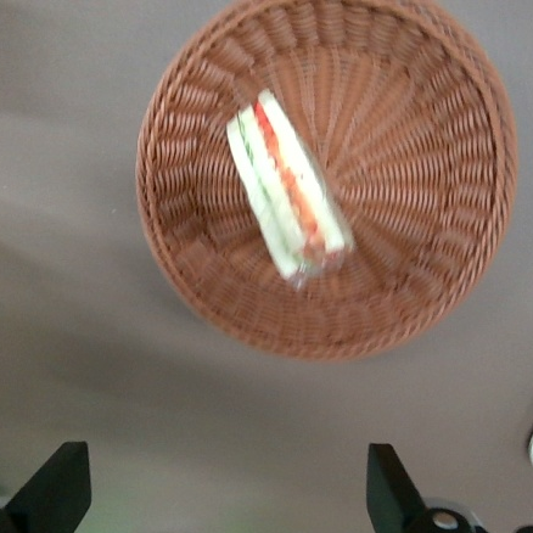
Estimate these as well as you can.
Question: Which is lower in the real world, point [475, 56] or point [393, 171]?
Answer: point [393, 171]

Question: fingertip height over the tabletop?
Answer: 298mm

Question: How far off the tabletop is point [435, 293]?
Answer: 49mm

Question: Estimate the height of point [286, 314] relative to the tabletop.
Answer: 28mm

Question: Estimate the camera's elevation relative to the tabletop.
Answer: 430mm

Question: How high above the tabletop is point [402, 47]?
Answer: 35mm

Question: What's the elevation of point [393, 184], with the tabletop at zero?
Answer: 21mm

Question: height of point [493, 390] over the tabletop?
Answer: 0mm

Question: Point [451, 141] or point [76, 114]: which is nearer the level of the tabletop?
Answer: point [76, 114]

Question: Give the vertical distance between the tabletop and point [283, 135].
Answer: 77mm

